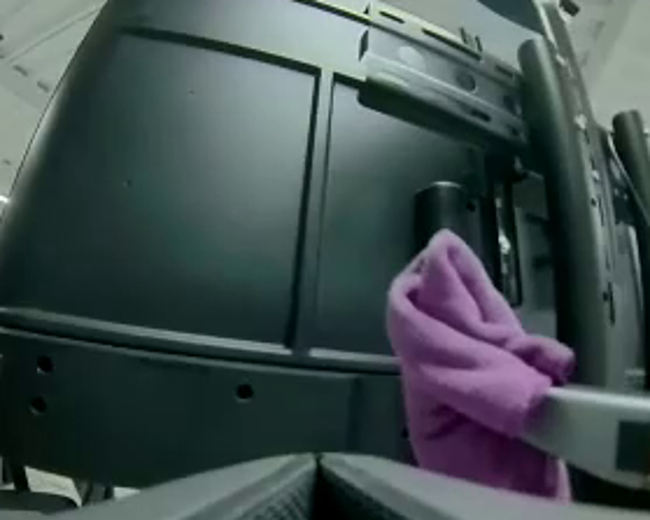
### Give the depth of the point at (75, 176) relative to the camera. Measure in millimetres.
270 millimetres

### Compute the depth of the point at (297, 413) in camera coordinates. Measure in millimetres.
256 millimetres

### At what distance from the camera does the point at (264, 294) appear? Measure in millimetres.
297 millimetres

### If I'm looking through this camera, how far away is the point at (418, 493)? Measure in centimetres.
8 centimetres

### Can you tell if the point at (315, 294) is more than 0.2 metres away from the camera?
Yep

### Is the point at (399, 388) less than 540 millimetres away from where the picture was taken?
Yep

